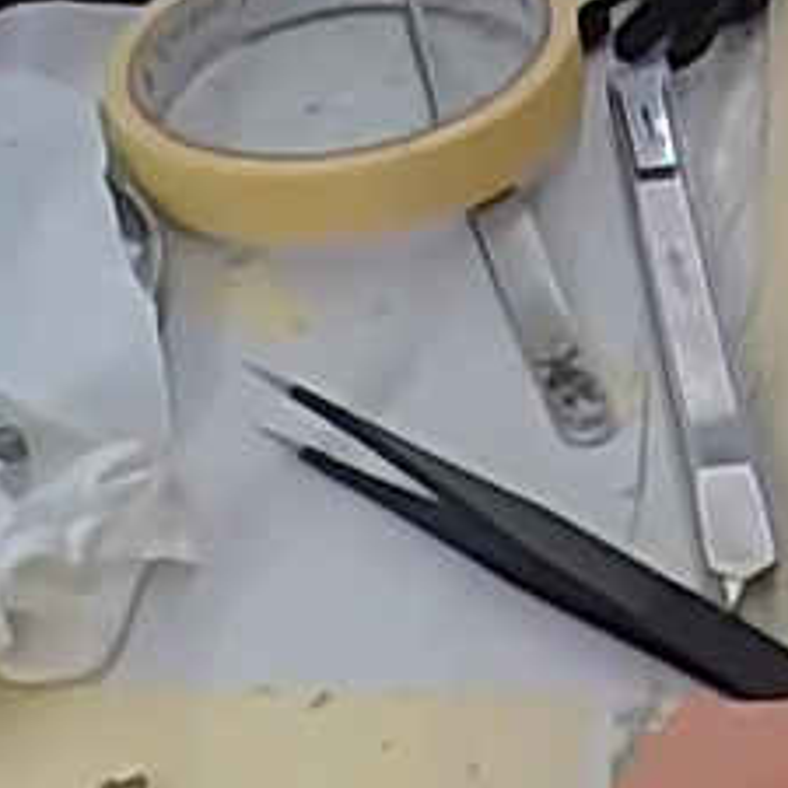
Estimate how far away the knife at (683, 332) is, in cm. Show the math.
Opposite edges: (633, 63), (748, 588)
Physical size parallel to the image plane: about 9.2 cm
Size in the image = sqrt((748 - 633)^2 + (588 - 63)^2) = 537 px
Focal length: about 2050 px
Distance = focal length * physical size / size in the image = 2050 * 9.2 / 537 = 35.1 cm
